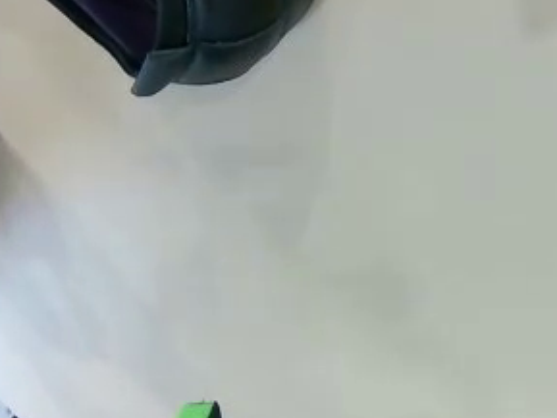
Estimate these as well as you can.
Input: If I drew a straight line from the surface at 371,33 to the surface at 257,334, how long would it be in meters?
Output: 0.248m
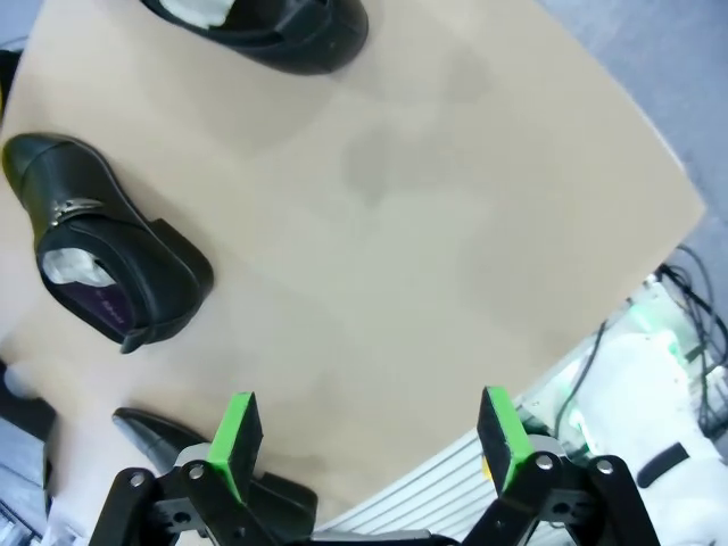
Input: If I drew a straight line from the surface at 681,481 to the surface at 455,471, how long would it be in meters?
Output: 0.374m
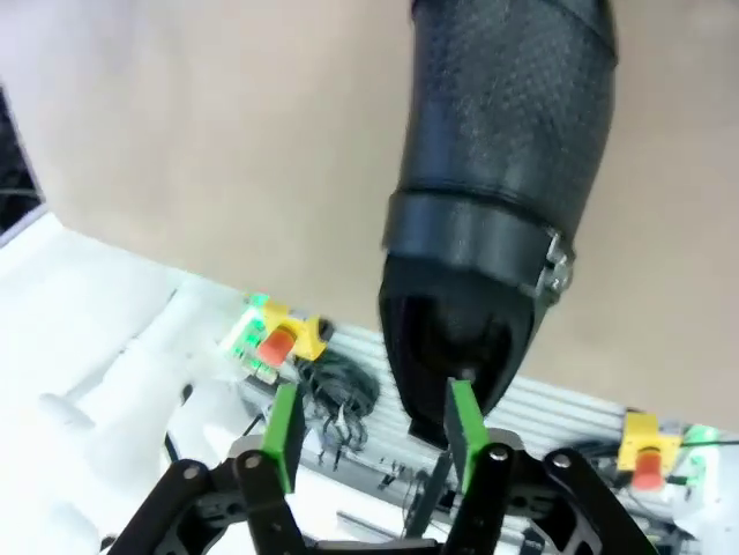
Input: If I drew a straight line from the surface at 310,290 to the surface at 367,435, how long would it be in meters?
Output: 0.498m
